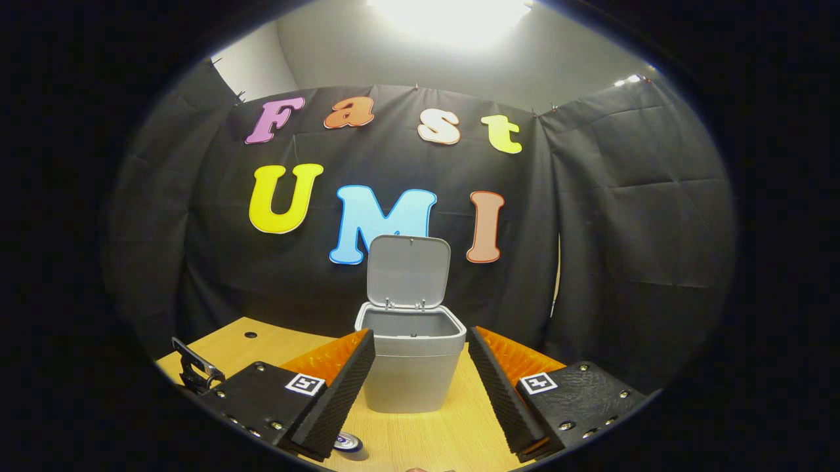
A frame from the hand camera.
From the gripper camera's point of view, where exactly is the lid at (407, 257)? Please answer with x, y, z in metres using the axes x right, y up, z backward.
(-0.036, -0.039, -0.472)
